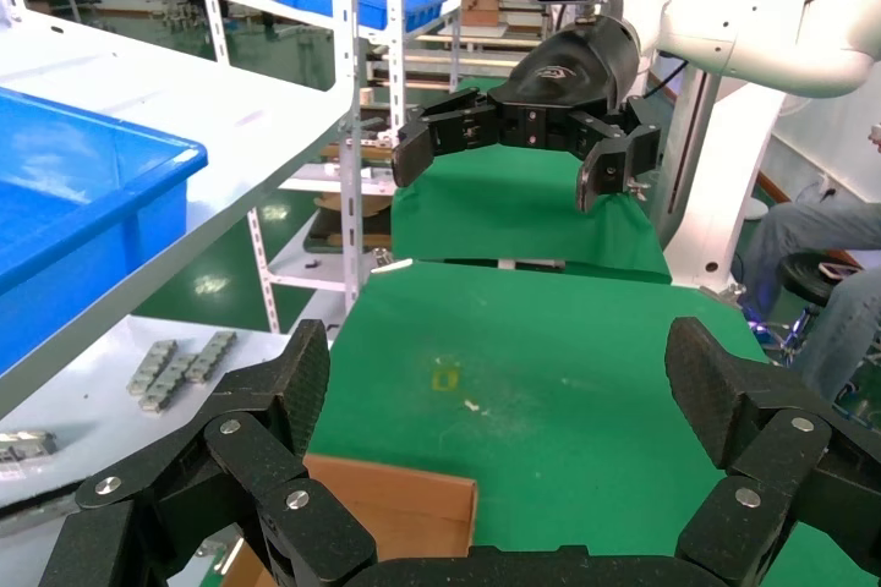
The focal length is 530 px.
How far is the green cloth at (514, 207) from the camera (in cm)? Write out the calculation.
Actual size: about 63.6 cm
Edges: (395, 196), (647, 220)
Size in the image = sqrt((647 - 395)^2 + (220 - 196)^2) = 253 px
Depth = focal length * actual size / size in the image = 530 * 63.6 / 253 = 133.2 cm
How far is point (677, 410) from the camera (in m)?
0.64
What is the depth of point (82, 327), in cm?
29.6
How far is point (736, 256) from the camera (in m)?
2.82
